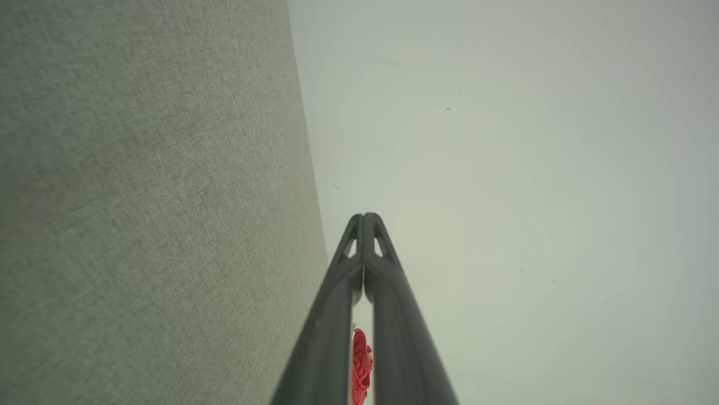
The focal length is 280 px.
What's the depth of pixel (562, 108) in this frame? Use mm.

About 361 mm.

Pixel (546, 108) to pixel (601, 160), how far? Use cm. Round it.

About 10 cm.

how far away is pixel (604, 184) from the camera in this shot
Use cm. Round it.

About 38 cm.

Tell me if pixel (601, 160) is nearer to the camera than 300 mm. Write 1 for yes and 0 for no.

0

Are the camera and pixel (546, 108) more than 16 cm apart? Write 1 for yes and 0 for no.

1

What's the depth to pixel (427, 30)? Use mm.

About 391 mm.

